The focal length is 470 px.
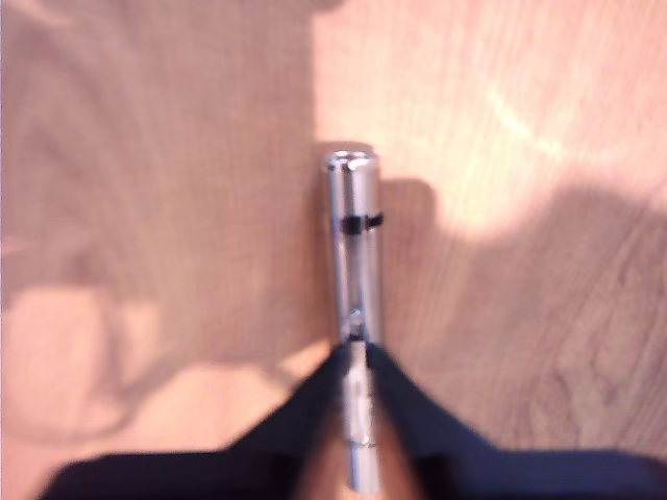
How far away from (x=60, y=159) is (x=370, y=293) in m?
0.095

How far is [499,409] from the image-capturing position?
0.520ft

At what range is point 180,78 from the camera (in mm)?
124

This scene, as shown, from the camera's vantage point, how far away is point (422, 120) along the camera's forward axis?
12.4 centimetres

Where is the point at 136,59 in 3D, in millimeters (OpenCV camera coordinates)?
(-54, -52, 123)

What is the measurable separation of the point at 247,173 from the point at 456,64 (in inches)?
2.46

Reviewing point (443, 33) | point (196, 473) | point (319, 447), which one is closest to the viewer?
point (196, 473)

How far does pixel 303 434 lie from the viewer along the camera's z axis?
0.278 ft

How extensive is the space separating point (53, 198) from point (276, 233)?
0.217ft

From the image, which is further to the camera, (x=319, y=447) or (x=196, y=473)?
(x=319, y=447)

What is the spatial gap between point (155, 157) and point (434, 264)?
85 mm

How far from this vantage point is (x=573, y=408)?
0.156 metres

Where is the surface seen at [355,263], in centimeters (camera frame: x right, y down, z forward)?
(0.3, 0.1, 12.6)

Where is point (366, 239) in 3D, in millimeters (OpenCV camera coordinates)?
(6, -6, 125)

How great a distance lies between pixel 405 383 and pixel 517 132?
0.072m

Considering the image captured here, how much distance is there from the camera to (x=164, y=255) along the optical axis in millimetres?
145

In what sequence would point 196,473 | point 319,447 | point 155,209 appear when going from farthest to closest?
point 155,209, point 319,447, point 196,473

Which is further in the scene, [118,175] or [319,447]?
[118,175]

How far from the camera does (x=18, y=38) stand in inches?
4.80

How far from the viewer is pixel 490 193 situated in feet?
0.429

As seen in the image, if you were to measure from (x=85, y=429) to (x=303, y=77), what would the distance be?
0.485 feet

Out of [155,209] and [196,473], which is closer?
[196,473]

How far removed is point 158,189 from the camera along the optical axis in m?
0.136
